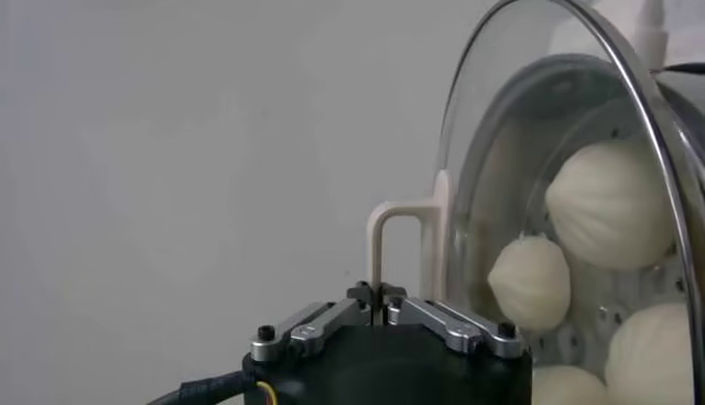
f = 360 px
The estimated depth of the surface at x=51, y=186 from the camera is 526mm.
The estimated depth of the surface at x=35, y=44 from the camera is 505mm.
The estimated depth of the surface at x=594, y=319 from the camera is 249mm.
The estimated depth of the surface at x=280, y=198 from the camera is 530mm.
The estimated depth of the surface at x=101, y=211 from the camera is 530mm.
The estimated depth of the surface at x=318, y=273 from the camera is 545mm.
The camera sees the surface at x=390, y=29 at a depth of 505mm.
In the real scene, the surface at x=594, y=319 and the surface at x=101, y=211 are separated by 614mm, point to point.
